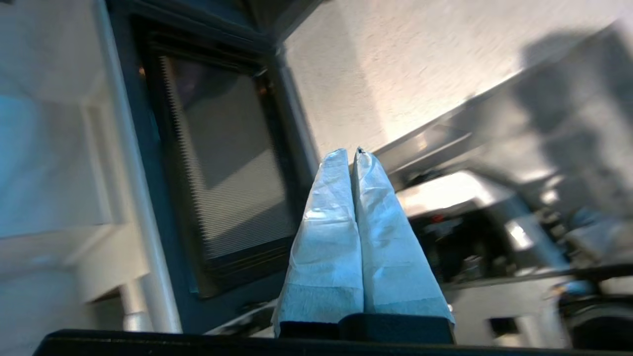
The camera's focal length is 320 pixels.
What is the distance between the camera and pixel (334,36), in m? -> 0.491
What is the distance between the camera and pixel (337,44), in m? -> 0.488
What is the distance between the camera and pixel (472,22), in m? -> 0.383
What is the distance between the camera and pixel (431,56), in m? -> 0.411
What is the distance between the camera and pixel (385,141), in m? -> 0.449
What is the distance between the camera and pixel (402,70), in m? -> 0.433
